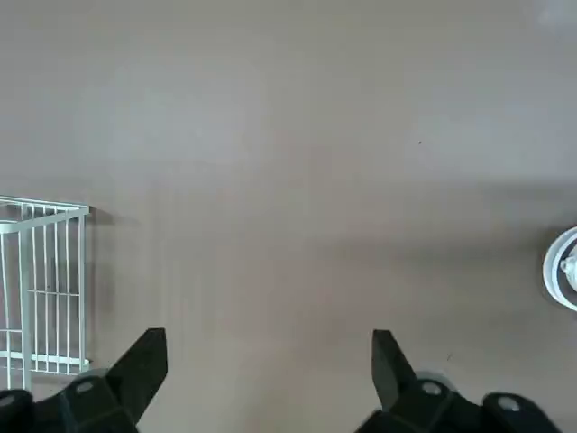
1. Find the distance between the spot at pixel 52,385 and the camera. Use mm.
666
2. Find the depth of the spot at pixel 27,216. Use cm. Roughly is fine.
61
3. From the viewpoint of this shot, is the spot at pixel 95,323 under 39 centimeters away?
No
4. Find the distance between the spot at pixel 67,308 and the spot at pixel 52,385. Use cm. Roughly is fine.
16
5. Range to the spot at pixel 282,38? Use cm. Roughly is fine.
56
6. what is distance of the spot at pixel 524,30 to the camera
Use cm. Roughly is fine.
55
